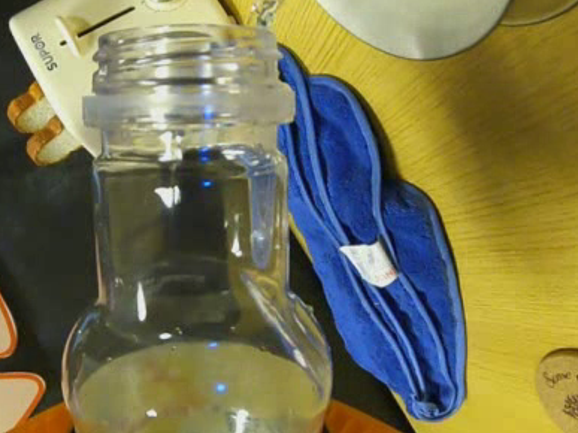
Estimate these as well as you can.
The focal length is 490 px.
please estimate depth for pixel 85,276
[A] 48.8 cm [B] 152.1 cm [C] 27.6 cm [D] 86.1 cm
A
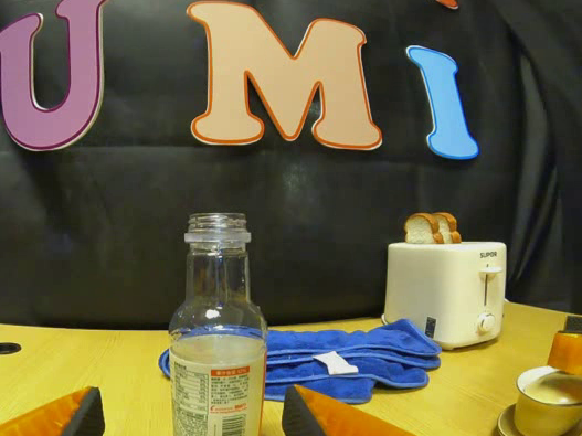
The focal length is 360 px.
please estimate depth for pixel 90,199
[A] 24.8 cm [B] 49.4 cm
B
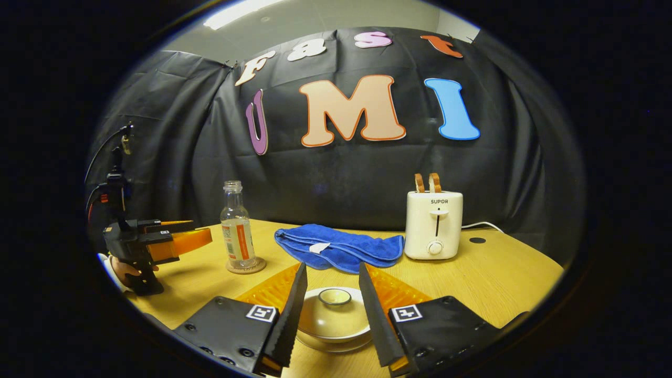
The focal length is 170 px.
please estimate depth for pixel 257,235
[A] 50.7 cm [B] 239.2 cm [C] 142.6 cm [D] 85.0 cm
A
